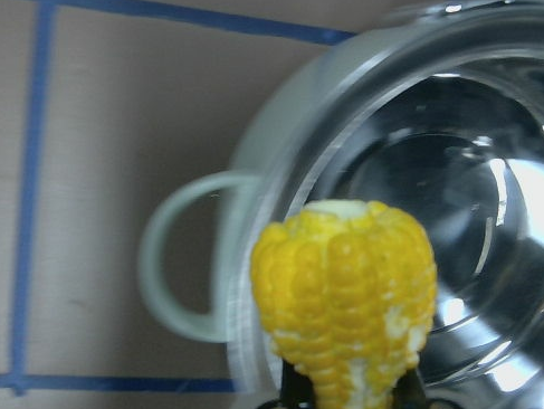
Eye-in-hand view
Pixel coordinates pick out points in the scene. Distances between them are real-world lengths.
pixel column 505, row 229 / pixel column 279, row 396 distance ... 25cm
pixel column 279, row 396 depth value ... 13cm
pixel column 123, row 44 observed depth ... 31cm
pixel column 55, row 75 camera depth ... 31cm
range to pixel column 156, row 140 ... 32cm
